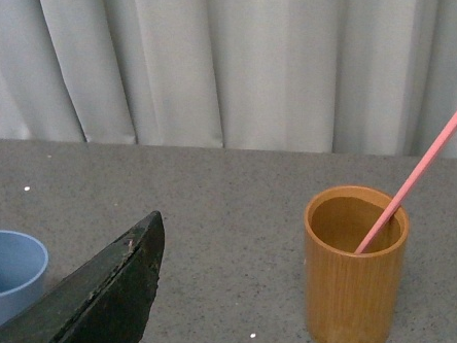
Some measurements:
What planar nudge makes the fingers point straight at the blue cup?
259 millimetres left, 212 millimetres down
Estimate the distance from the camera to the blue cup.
353 millimetres
